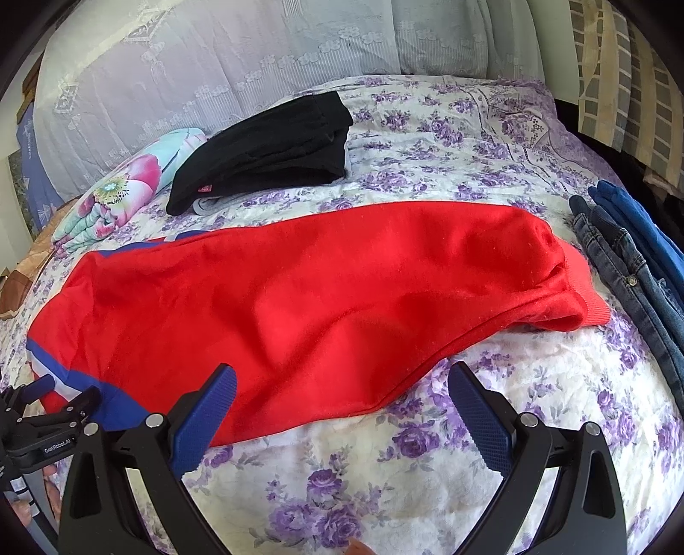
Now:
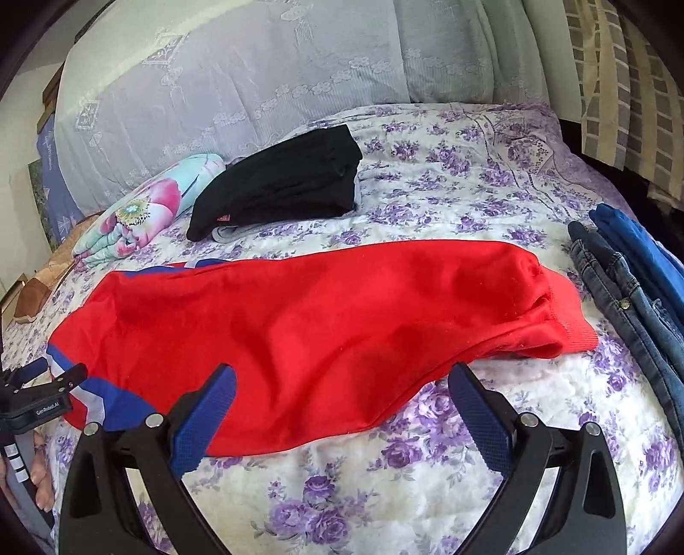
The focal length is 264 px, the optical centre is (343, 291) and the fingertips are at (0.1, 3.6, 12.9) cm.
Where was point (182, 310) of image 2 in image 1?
[160, 287]
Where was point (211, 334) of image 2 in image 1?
[192, 312]
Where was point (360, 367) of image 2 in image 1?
[363, 341]
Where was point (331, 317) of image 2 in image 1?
[328, 285]
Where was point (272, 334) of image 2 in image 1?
[260, 308]
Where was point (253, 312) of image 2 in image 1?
[237, 284]
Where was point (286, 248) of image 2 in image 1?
[272, 216]
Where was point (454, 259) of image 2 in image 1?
[464, 222]
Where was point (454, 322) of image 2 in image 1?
[467, 291]
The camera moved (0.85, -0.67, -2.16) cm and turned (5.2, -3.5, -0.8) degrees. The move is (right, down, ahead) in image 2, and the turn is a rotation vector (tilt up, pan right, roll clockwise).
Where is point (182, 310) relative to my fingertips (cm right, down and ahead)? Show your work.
Same point in image 1: (160, 287)
Lens distortion: too large to triangulate
Depth ~ 22.8 cm
Right of the camera ~ -16.2 cm
Down from the camera ~ 1.9 cm
Offset = (right, down, depth) - fingertips = (-16.2, 1.9, 22.8) - (0.1, 3.6, 12.9) = (-16.3, -1.7, 9.9) cm
Between the fingers? no
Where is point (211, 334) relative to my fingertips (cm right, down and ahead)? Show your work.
Same point in image 1: (192, 312)
Lens distortion: too large to triangulate
Depth ~ 20.4 cm
Right of the camera ~ -11.4 cm
Down from the camera ~ 3.7 cm
Offset = (right, down, depth) - fingertips = (-11.4, 3.7, 20.4) - (0.1, 3.6, 12.9) = (-11.5, 0.1, 7.5) cm
Between the fingers? no
